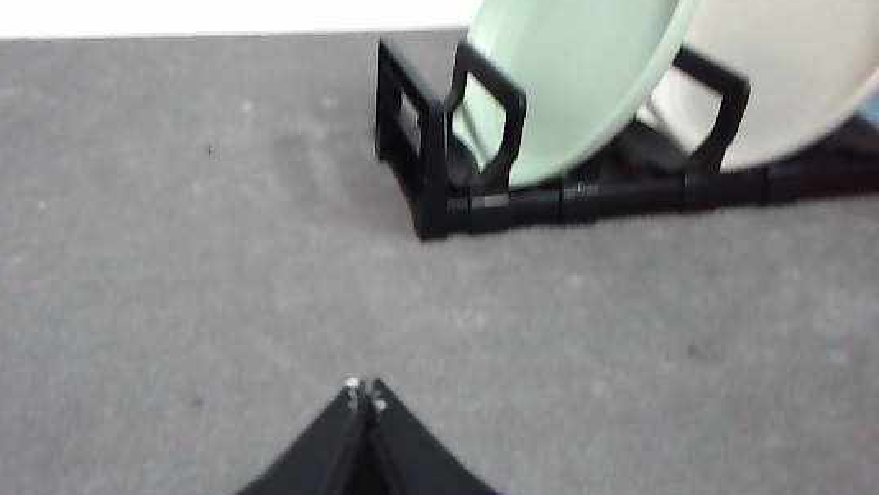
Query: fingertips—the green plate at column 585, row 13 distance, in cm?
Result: 37.5
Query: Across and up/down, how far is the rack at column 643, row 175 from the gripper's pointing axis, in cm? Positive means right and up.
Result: (16.9, -4.3)
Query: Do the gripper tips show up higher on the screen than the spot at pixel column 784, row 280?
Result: no
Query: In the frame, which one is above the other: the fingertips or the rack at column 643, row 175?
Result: the rack at column 643, row 175
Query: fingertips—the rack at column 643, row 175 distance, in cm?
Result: 37.3
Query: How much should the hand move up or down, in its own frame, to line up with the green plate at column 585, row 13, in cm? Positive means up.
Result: 5.0
